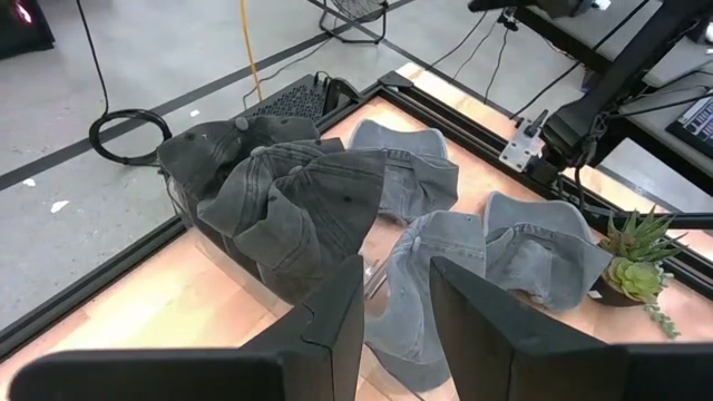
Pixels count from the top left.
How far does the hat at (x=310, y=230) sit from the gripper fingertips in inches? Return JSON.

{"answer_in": 10.2}

